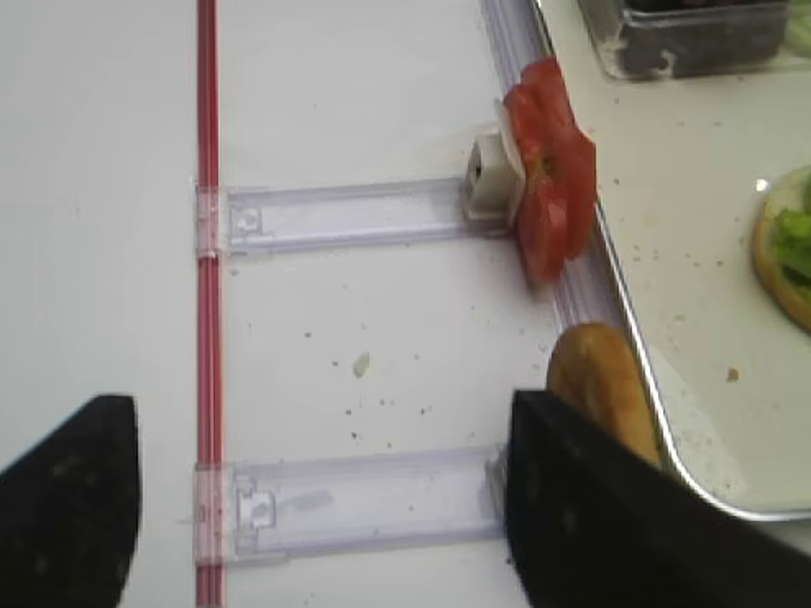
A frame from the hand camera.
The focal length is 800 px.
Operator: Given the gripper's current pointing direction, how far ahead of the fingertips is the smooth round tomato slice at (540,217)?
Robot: That'd be 22.4 cm.
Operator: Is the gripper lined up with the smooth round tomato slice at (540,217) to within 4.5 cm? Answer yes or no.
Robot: No
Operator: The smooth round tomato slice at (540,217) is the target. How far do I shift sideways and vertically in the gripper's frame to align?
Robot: You'd move 9.6 cm to the right and 3.8 cm down.
